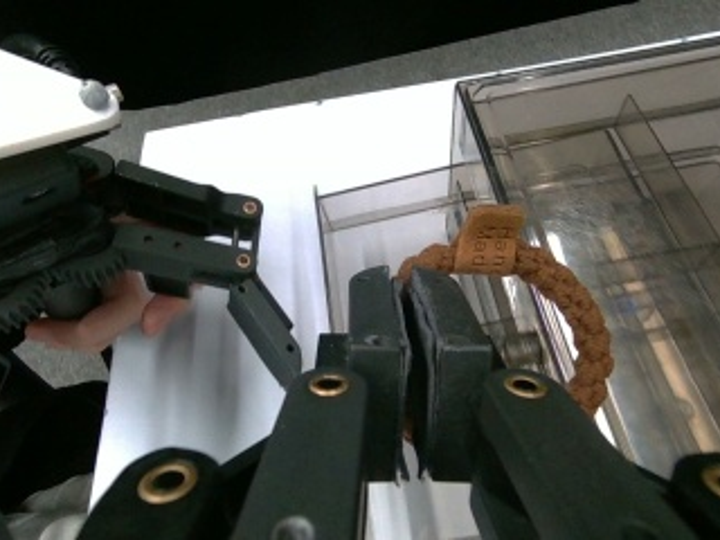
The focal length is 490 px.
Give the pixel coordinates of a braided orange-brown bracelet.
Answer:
(590, 338)

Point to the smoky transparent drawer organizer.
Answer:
(660,214)

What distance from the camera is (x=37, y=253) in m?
0.153

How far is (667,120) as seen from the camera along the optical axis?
217 millimetres

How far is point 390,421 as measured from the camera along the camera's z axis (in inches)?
3.03

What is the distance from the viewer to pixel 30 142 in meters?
0.119

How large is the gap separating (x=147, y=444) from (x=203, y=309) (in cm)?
7.5

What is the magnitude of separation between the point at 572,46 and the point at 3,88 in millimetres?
1265

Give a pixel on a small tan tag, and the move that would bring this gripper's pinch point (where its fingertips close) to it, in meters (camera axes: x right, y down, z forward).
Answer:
(493, 241), offset (0.018, -0.012, -0.024)

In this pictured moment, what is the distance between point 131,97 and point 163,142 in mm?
968

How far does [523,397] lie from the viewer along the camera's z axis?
2.66 inches

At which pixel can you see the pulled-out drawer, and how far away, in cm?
(379, 219), 24.3 cm

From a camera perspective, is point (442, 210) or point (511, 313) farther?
point (442, 210)

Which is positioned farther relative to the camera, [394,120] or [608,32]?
[608,32]

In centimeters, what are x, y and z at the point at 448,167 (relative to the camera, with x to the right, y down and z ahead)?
(4.0, -4.6, 22.2)

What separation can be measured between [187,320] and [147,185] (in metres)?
0.116

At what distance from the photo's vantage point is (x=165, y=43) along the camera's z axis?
1035 millimetres

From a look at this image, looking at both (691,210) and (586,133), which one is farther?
(586,133)

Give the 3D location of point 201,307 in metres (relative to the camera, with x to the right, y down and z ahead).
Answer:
(-0.090, 0.021, 0.275)

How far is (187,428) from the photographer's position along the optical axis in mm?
243

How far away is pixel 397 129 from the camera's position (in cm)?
32.3
